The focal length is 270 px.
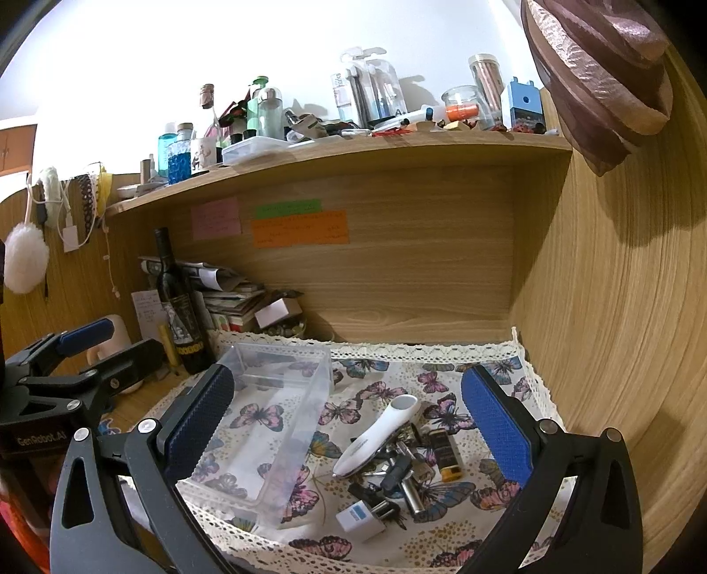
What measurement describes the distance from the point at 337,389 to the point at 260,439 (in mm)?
148

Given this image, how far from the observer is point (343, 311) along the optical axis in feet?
1.84

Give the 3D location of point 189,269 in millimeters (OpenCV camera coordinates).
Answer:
(-301, -45, 461)

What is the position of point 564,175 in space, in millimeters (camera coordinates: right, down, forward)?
(256, -138, 222)

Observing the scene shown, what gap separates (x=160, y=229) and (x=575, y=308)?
0.63 m

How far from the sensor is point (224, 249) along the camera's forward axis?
0.58 m

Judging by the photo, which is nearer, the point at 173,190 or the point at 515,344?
the point at 173,190

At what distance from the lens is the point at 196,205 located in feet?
1.82

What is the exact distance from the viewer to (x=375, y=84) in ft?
1.20

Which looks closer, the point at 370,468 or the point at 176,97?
the point at 370,468

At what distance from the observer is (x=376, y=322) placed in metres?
0.55

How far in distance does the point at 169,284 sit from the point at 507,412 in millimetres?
514

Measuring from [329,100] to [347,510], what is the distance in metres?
0.62

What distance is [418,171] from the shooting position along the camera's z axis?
0.43 m

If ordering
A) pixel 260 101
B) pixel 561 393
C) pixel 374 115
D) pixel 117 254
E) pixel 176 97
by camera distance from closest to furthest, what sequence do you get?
pixel 561 393
pixel 260 101
pixel 374 115
pixel 117 254
pixel 176 97

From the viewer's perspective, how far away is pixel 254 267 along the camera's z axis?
57.6cm

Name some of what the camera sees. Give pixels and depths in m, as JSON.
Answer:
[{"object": "white USB charger", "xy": [358, 520], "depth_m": 0.170}]

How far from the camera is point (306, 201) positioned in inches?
19.74
